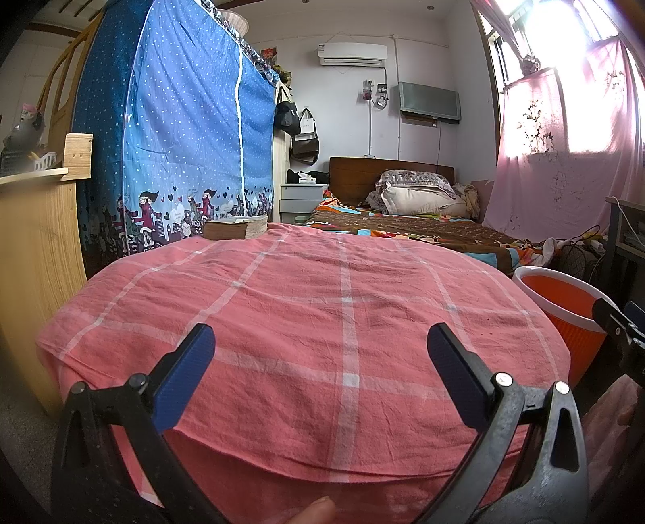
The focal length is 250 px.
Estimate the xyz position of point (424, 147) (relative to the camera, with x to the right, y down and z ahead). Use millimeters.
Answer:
(1184, -1223, 2379)

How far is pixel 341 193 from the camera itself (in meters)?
2.49

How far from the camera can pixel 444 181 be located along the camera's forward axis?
2.00m

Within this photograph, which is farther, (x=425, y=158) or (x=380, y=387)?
(x=425, y=158)

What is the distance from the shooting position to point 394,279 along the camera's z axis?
25.0 centimetres

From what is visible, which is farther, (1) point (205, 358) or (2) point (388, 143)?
(2) point (388, 143)

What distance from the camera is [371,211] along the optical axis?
2097 mm

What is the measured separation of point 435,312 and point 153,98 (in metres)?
0.94

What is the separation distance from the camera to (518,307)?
21.3 centimetres

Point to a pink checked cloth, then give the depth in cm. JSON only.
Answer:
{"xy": [315, 323], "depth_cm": 18.0}

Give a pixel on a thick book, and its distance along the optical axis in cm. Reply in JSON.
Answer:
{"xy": [236, 229], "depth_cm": 41.2}

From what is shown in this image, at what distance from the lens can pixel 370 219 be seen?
164.3cm

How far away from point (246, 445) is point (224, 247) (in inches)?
11.54

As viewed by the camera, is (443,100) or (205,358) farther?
(443,100)

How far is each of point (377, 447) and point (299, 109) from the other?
296.1 centimetres

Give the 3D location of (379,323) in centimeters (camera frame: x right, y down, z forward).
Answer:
(4.7, 5.0, 17.9)

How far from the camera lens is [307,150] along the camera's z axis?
247.6cm

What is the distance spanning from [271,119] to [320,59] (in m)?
1.30

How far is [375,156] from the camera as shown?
8.185 feet
